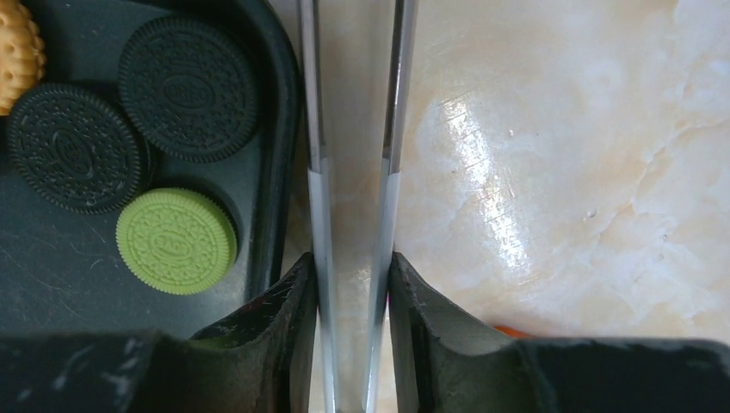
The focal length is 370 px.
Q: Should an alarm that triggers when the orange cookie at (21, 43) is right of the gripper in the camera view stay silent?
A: Yes
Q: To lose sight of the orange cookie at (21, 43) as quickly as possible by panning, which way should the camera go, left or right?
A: Right
